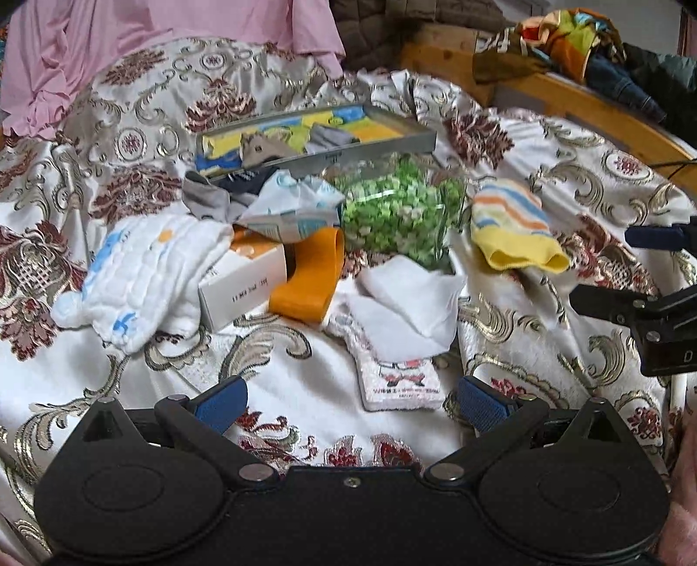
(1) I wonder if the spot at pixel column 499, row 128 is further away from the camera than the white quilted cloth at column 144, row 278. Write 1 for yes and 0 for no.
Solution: 1
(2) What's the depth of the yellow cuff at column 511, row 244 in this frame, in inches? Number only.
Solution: 11.4
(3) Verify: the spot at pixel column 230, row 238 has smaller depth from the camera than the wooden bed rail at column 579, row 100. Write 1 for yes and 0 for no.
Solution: 1
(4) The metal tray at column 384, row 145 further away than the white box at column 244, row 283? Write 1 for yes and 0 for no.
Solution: 1
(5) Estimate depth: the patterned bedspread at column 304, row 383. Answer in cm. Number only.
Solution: 19.8
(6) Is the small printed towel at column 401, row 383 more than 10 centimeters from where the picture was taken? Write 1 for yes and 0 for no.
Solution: 1
